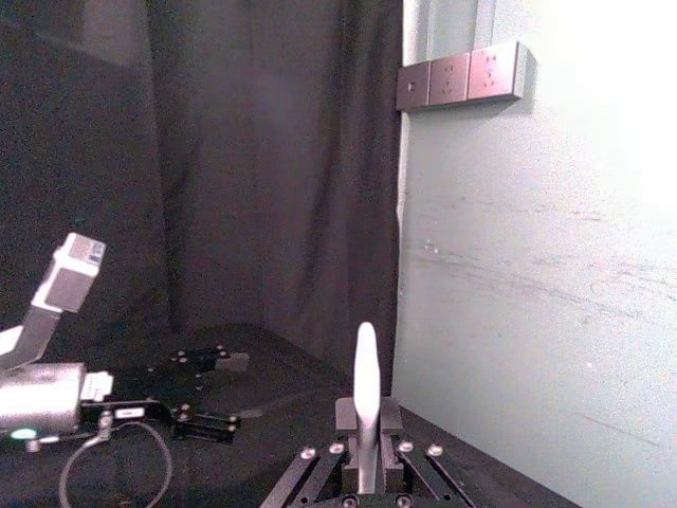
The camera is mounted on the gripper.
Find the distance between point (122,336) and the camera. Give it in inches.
31.7 inches from the camera.
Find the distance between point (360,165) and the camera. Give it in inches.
36.5 inches from the camera.
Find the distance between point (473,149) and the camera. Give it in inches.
32.2 inches from the camera.
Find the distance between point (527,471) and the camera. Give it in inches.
31.0 inches from the camera.
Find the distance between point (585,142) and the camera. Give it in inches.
26.2 inches from the camera.
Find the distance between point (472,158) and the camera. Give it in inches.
32.4 inches from the camera.
